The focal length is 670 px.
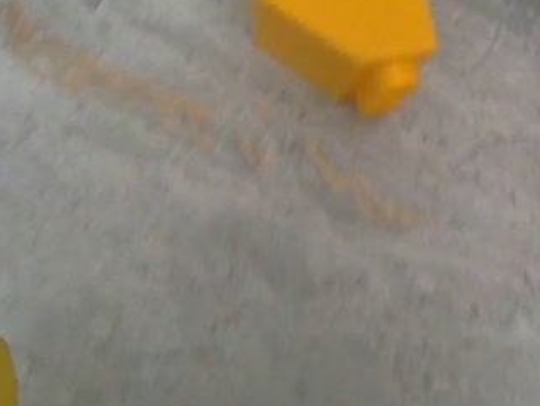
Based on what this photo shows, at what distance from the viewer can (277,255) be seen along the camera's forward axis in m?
0.146

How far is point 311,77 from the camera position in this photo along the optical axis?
14.6 cm

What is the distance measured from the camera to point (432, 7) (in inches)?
5.99

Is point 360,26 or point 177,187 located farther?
point 177,187

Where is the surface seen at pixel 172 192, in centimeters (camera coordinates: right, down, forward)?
(-2.1, -0.2, 14.6)

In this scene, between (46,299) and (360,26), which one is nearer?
(360,26)

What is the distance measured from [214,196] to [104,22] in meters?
0.047

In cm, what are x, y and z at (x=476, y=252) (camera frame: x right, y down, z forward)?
(4.6, 1.1, 14.8)

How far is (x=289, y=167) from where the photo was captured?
0.485 ft

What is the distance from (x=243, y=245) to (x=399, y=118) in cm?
4.5

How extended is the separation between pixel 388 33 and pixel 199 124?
0.160 ft

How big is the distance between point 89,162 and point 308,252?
0.051m

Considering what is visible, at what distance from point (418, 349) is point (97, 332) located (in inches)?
2.67

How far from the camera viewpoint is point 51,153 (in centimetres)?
14.6

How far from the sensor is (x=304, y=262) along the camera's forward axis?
0.480ft

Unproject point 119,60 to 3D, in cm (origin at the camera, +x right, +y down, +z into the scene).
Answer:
(-3.4, -3.2, 14.8)

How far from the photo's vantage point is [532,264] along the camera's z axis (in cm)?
14.9

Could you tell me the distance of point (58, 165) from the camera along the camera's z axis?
0.478 feet

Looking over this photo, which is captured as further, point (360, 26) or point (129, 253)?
point (129, 253)

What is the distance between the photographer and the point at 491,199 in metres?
0.149

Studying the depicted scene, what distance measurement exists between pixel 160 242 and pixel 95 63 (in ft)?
0.138
